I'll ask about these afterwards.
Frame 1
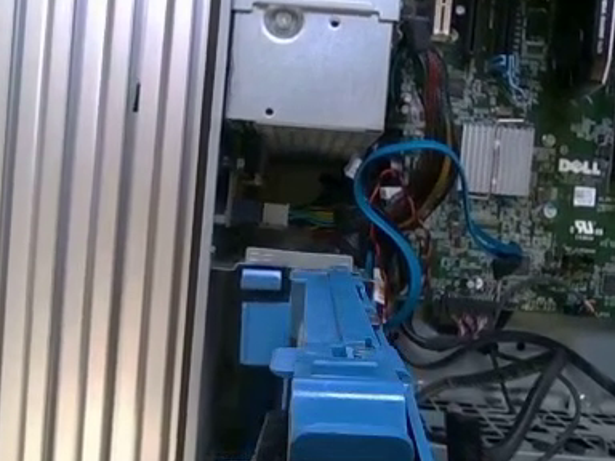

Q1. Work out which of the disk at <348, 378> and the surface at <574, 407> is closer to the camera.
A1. Between the disk at <348, 378> and the surface at <574, 407>, the lens is nearest to the disk at <348, 378>.

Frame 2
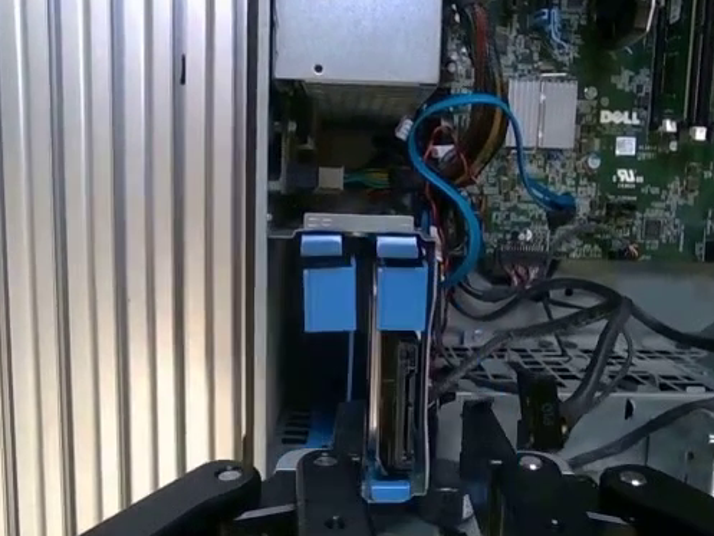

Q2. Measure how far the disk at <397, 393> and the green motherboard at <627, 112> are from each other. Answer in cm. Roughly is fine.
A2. The green motherboard at <627, 112> lies at a distance from the disk at <397, 393> of about 24 cm.

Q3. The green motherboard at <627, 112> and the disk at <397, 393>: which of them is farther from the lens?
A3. In terms of distance to the camera, between the green motherboard at <627, 112> and the disk at <397, 393> the larger belongs to the green motherboard.

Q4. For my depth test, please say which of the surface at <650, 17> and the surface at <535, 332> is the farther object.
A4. Checking the surface at <650, 17> against the surface at <535, 332>, the farther from the camera turns out to be the surface at <535, 332>.

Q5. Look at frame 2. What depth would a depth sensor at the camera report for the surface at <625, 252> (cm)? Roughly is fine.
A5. The surface at <625, 252> sits 36 cm from the camera.

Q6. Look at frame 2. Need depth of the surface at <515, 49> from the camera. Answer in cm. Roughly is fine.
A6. The surface at <515, 49> is at a depth of 35 cm.

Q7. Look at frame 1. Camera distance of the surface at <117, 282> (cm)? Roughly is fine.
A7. Measured from the camera, the surface at <117, 282> is 41 cm away.

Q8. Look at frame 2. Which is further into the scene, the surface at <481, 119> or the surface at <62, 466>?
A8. Comparing the surface at <62, 466> and the surface at <481, 119>, the more distant object is the surface at <62, 466>.

